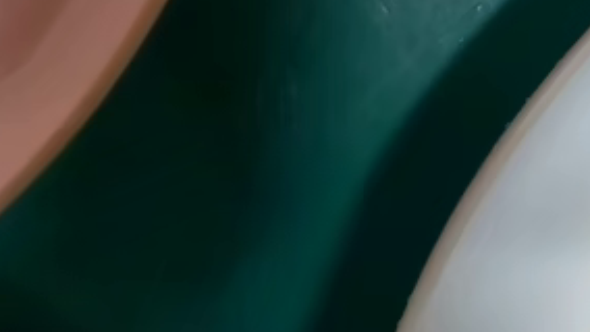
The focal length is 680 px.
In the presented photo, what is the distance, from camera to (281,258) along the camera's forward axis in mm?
94

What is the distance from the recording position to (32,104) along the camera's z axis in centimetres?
8.2

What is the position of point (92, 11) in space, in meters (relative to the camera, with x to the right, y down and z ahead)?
(-0.023, -0.018, 0.083)

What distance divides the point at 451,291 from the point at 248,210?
3.0 centimetres

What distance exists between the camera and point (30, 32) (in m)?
0.084

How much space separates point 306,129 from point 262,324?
29 mm

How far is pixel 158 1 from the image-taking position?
0.276 feet

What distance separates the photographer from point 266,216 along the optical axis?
0.092 meters

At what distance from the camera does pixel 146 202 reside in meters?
0.092

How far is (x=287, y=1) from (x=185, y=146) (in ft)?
0.074

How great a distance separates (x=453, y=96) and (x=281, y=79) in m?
0.023

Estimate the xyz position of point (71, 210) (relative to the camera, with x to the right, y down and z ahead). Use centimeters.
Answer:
(-2.9, 0.6, 9.2)

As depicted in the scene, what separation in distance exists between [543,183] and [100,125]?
0.192 feet

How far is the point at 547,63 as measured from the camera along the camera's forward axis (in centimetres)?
8.9

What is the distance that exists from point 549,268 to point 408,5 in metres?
0.041

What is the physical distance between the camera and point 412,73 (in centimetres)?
8.8

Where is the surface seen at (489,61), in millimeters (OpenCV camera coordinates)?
(26, -14, 88)

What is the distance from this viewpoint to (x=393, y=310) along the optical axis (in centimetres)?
9.5
